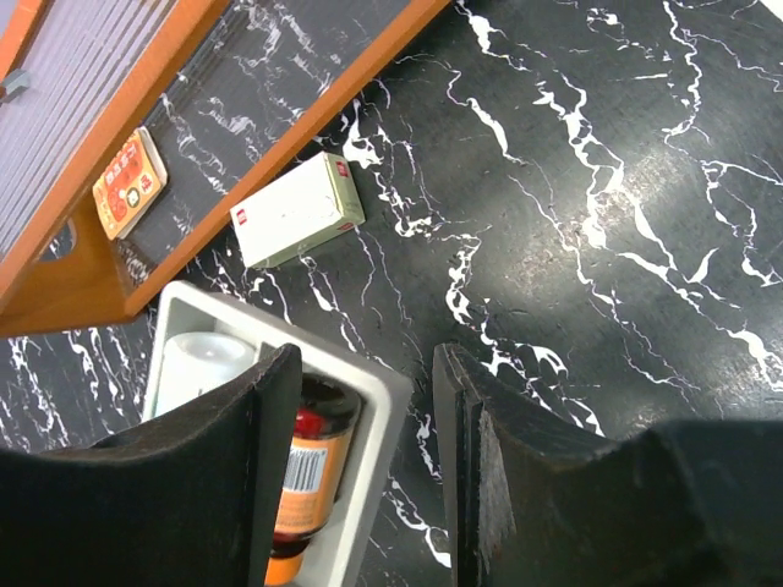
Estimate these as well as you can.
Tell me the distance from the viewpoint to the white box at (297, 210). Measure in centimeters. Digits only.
38.1
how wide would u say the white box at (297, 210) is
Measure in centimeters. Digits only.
6.2
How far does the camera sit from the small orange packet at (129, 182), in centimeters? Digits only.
51.0
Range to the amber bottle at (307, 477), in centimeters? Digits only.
20.8
